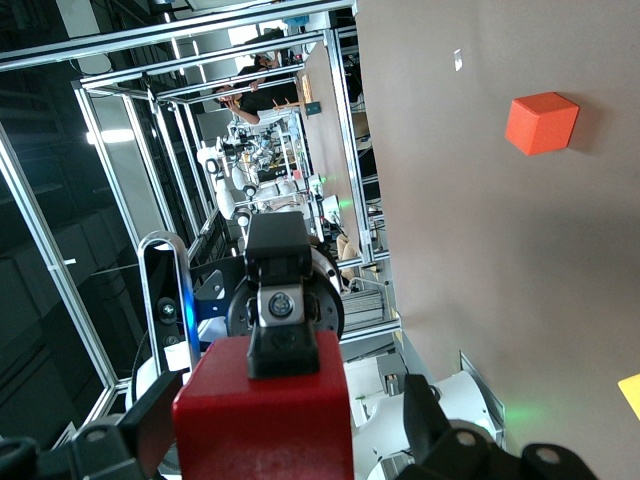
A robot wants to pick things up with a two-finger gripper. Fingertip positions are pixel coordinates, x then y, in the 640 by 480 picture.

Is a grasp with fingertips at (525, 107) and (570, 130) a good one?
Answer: Yes

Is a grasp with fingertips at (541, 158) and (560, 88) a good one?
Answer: Yes

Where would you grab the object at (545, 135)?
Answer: [[537, 156], [552, 82]]

